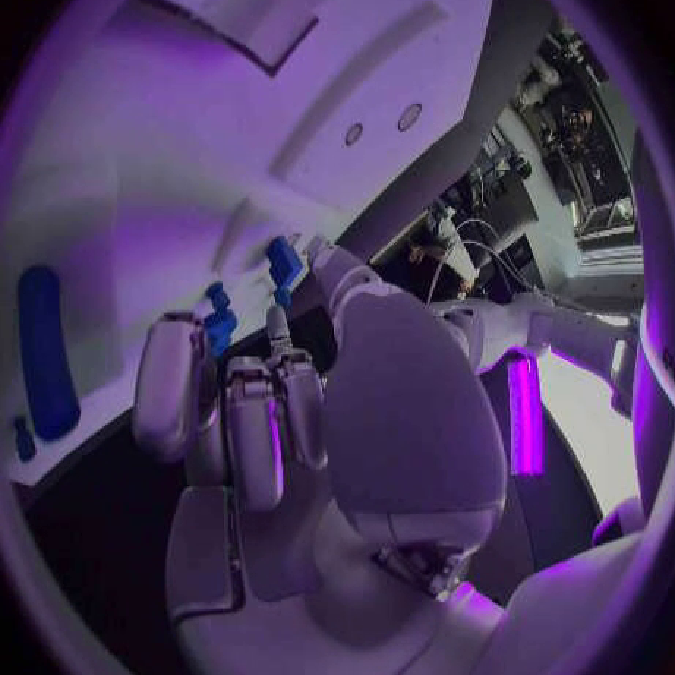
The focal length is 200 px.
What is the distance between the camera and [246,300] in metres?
0.20

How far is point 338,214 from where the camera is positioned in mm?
176

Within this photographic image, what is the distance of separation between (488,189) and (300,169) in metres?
1.49

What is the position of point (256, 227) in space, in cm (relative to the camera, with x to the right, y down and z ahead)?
(-4.8, -5.3, 10.6)

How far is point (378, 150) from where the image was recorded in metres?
0.12

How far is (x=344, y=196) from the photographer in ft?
0.49

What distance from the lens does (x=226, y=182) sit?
2.75 inches

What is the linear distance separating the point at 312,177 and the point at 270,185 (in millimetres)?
26

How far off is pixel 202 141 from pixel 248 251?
0.07 m

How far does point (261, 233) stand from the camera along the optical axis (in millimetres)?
113

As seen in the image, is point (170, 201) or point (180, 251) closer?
point (170, 201)

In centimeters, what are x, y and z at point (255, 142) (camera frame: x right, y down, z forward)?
(-3.5, -6.7, 6.4)

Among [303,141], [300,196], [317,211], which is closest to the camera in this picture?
[303,141]

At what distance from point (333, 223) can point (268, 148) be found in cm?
11.8

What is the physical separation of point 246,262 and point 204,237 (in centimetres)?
4.1

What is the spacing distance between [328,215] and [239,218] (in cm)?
9.0

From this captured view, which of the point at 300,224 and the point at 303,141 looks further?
the point at 300,224

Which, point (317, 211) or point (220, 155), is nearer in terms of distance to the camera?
point (220, 155)

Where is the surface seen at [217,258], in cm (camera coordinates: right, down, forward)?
(-7.5, -4.0, 10.6)

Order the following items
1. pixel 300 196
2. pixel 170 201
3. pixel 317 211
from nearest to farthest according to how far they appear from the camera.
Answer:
pixel 170 201, pixel 300 196, pixel 317 211

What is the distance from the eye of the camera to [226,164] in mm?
63

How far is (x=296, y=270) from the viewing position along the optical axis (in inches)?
4.92

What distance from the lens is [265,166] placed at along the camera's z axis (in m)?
0.08
